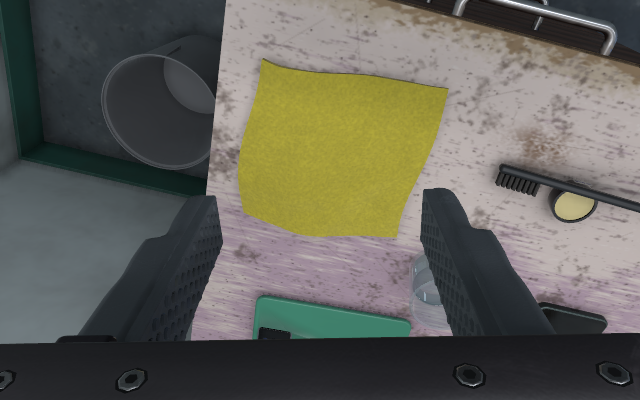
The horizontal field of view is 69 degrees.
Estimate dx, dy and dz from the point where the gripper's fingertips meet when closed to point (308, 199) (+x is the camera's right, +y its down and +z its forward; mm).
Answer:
(-10, -6, 253)

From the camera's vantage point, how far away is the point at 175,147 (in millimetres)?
1040

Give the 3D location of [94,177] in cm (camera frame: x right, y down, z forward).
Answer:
(-58.8, -5.9, 120.4)

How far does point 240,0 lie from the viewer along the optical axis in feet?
1.105

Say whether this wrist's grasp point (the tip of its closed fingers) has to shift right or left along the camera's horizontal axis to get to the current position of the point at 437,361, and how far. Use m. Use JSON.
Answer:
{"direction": "right", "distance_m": 0.018}

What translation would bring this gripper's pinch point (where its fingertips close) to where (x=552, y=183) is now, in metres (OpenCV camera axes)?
(0.187, -0.019, 0.207)

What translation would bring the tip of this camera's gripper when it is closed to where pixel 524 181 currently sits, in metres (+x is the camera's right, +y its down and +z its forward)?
(0.167, -0.021, 0.212)

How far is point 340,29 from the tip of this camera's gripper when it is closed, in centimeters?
22.2

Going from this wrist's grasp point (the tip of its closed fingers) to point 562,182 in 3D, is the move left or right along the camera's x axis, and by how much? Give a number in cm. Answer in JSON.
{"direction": "right", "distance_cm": 19.4}

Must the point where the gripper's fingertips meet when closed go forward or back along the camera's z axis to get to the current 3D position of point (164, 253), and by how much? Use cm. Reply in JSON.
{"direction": "back", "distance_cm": 3.9}

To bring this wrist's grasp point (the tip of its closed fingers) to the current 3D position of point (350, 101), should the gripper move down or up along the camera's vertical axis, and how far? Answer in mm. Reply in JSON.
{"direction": "up", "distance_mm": 84}

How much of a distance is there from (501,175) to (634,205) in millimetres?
102

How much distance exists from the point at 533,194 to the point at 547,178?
0.016 m

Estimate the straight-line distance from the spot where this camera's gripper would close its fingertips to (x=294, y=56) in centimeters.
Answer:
22.4

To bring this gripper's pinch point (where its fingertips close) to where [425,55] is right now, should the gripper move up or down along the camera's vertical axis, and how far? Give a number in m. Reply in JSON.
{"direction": "up", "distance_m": 0.114}

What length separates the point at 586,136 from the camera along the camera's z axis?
1.206ft

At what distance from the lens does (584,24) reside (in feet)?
1.333

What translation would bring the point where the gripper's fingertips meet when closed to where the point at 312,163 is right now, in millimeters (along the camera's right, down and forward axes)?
(-6, -37, 236)

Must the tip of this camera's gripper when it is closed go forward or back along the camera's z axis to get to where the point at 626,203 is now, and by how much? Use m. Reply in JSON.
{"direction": "forward", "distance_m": 0.199}

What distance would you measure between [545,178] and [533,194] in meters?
0.016
